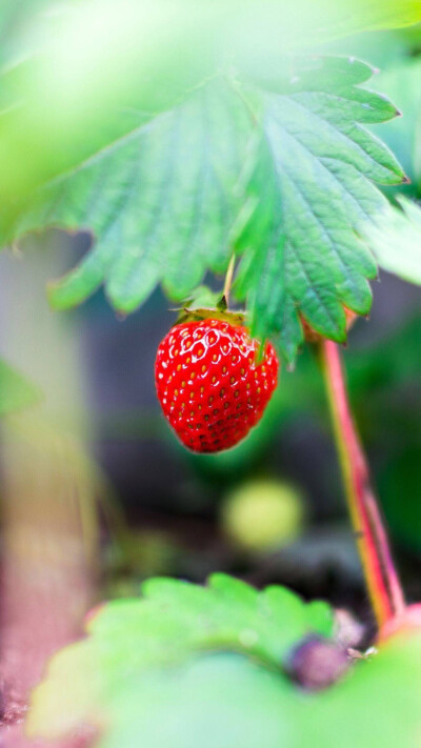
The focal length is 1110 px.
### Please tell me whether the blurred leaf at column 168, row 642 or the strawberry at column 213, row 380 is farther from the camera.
strawberry

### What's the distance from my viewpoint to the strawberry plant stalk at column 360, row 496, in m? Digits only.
0.237

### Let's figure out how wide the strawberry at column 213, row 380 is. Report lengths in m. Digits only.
0.024

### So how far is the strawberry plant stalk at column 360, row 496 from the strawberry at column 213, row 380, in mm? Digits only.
42

